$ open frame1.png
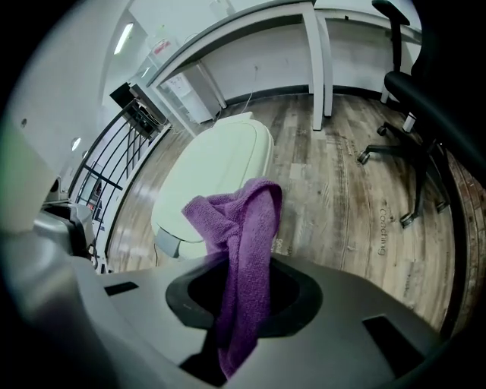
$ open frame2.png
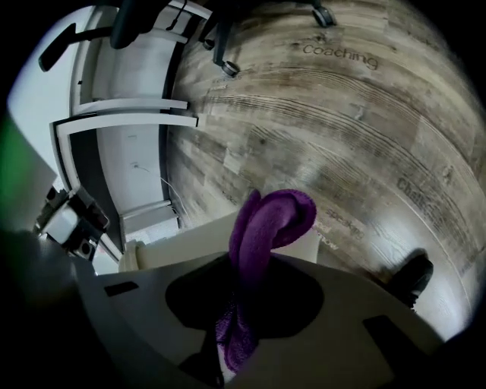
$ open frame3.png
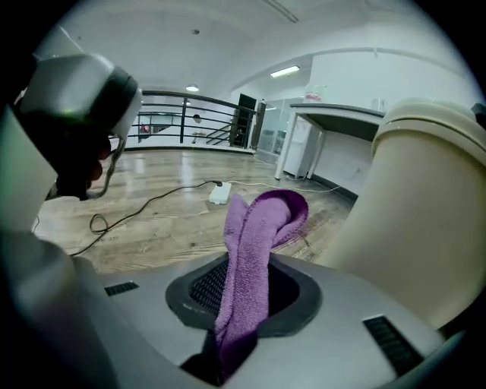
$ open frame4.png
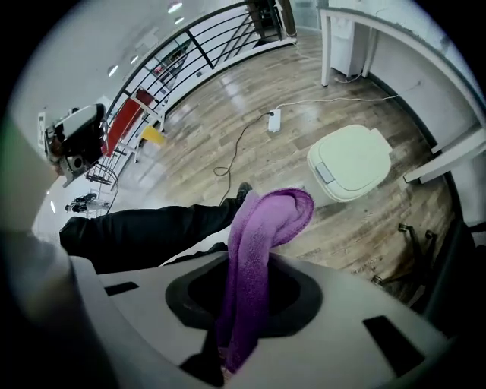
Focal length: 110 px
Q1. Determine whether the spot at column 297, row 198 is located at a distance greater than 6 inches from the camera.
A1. no

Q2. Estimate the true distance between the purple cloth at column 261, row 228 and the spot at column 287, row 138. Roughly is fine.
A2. 34 inches

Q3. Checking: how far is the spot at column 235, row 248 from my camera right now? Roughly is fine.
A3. 4 inches

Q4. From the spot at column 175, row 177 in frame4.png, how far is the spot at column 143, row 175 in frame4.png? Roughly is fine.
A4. 40 inches

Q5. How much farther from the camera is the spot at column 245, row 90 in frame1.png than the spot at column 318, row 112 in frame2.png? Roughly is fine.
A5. 35 inches

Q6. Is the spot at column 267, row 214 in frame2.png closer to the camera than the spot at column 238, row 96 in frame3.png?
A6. yes

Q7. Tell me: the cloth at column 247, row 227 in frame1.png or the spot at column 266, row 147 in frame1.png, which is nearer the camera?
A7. the cloth at column 247, row 227 in frame1.png

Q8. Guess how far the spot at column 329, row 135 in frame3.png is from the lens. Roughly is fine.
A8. 48 inches

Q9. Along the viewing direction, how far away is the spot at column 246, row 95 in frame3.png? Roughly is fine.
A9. 153 inches

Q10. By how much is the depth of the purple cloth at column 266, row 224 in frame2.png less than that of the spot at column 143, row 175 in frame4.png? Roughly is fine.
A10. 57 inches

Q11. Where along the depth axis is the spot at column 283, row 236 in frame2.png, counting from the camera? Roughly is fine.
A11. 4 inches

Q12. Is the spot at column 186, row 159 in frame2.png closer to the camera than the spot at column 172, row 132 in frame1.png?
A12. yes

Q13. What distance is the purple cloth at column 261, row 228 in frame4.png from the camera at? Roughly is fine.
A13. 4 inches

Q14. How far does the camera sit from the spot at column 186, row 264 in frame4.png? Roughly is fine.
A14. 3 inches

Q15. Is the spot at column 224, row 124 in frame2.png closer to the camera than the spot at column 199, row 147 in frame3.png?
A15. yes

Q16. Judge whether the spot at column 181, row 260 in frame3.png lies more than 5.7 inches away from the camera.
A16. yes

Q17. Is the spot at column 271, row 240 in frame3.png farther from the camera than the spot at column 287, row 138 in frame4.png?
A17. no

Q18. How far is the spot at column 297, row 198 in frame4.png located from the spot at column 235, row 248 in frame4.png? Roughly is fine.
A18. 3 inches

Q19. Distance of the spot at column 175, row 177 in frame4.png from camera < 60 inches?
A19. yes

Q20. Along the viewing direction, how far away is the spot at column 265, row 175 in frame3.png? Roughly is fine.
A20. 47 inches

